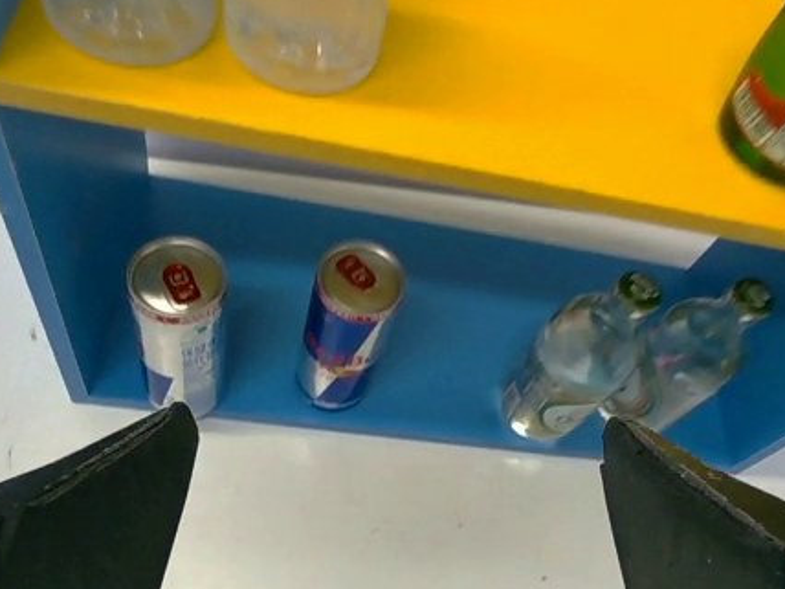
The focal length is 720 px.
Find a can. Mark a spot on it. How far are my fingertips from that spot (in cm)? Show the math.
Where the fingertips would meet: at (396, 429), depth ≈ 14.9 cm
Can: at (176, 276), depth ≈ 38.1 cm
Ahead = object depth − fingertip depth = 38.1 − 14.9 = 23.2 cm
Right of the fingertips ≈ -12.6 cm
Down from the fingertips ≈ -5.4 cm
Straight-line distance = √(ahead² + right² + down²) = √(23.2² + (-12.6)² + (-5.4)²) = 26.9 cm
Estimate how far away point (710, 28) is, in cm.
39.0
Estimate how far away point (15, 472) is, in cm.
44.6
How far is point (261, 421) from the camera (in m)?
0.50
